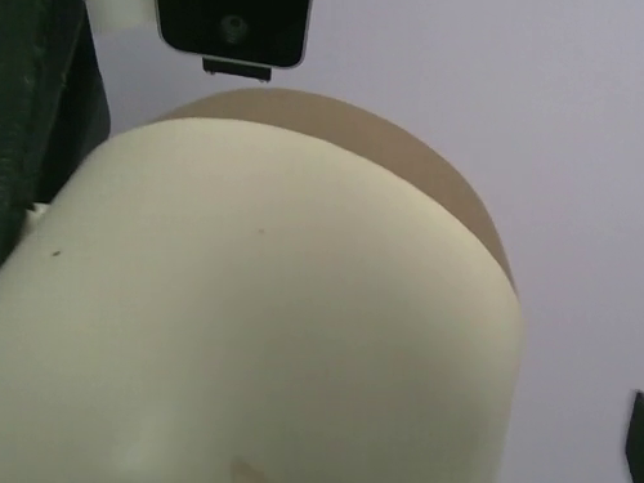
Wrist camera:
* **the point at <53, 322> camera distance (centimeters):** 7.4
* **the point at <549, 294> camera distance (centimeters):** 44.7
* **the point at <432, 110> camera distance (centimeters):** 43.8
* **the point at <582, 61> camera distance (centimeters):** 40.1
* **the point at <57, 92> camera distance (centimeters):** 11.8
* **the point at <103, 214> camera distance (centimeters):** 8.5
